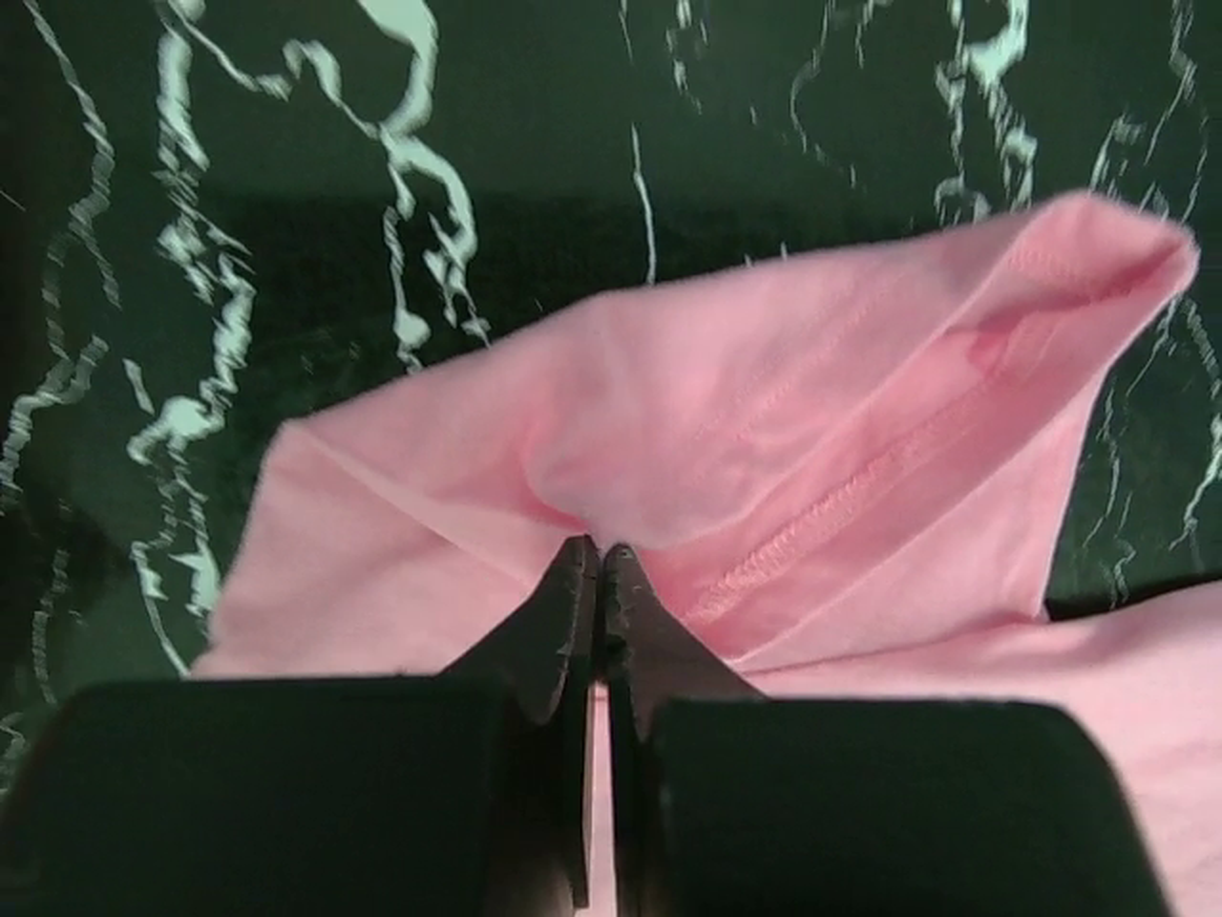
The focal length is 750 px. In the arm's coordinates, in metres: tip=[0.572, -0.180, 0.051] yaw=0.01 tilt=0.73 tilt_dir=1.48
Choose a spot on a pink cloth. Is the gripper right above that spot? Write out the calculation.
Pink cloth: at (829, 440)
Where the gripper would land: (597, 537)
Error right in the image ~ 0.053 m
Error up in the image ~ 0.023 m
Image right, in the arm's axes = (cos(yaw), sin(yaw)) = (cos(0.01), sin(0.01)) = (1.000, 0.010)
Image up, in the arm's axes = (-sin(yaw), cos(yaw)) = (-0.010, 1.000)
Move = error right * image right + error up * image up = 0.053 * (1.000, 0.010) + 0.023 * (-0.010, 1.000) = (0.053, 0.024) m
Target = tip + move = (0.572, -0.180) + (0.053, 0.024) = (0.625, -0.156) m
Length of the move = sqrt(0.053**2 + 0.024**2) = 0.058 m
Lined up (within 0.02 m)? 0.058 >= 0.02, so no
